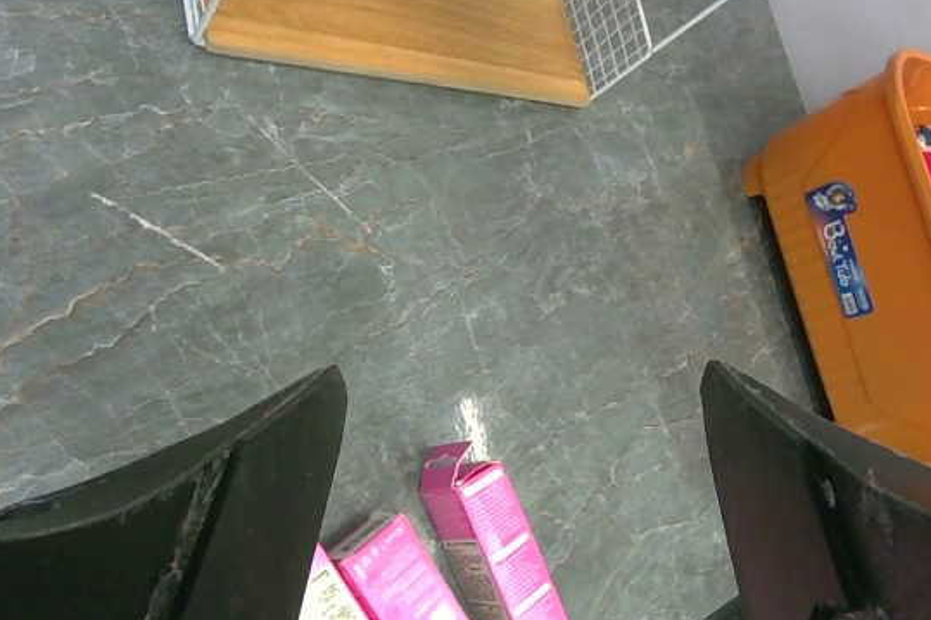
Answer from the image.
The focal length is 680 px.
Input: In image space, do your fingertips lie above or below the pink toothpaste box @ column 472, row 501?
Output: In the picture, the fingertips are above the pink toothpaste box @ column 472, row 501.
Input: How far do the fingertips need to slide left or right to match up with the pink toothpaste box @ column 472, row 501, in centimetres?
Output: Maybe 2.8 centimetres left.
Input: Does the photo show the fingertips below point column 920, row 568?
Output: No.
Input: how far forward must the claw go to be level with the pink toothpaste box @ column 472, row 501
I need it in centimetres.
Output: Roughly 6.1 centimetres ahead of the tips.
